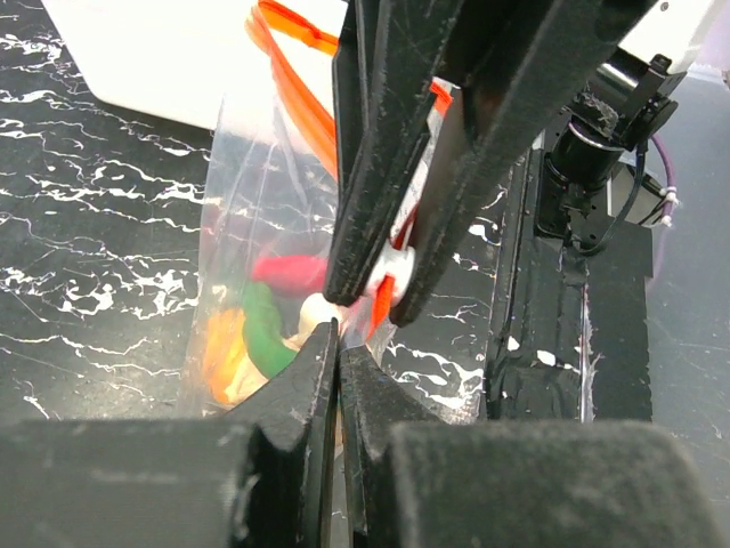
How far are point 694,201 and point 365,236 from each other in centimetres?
55.0

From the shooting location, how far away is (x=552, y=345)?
41.8cm

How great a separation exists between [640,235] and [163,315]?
17.81 inches

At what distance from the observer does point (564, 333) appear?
42.5 cm

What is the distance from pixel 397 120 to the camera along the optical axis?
10.0 cm

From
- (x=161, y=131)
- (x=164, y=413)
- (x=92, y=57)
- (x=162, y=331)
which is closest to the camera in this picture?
(x=164, y=413)

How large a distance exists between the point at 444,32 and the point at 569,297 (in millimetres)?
396

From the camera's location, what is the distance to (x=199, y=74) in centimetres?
44.6

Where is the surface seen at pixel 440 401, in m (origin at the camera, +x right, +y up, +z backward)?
(0.058, -0.097, -0.379)

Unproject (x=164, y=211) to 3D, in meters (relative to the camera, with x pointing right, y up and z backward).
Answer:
(-0.187, 0.058, -0.452)

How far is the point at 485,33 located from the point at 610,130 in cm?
38.3

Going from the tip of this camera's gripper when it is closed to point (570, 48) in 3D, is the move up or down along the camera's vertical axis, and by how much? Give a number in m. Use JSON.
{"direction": "up", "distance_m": 0.062}

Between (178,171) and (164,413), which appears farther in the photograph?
(178,171)

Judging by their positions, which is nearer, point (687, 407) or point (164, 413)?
point (164, 413)

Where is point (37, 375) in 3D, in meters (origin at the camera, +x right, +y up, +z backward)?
(-0.245, -0.076, -0.355)

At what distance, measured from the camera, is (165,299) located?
402 millimetres

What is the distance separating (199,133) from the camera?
0.516 meters

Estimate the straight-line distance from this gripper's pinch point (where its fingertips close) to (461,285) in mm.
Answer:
306

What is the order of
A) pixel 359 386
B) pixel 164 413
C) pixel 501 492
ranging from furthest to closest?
pixel 164 413 → pixel 359 386 → pixel 501 492

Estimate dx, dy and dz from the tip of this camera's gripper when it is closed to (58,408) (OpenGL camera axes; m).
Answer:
(-0.213, -0.077, -0.194)

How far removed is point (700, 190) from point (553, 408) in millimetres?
331

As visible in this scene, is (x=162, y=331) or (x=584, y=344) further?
(x=584, y=344)

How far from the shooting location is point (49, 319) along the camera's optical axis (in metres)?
0.381

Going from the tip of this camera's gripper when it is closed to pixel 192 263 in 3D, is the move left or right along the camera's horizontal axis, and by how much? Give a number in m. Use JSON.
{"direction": "left", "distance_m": 0.142}

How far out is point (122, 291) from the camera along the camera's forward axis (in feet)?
1.315

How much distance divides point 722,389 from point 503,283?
19.3 centimetres

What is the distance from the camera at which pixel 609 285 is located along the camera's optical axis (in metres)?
0.455
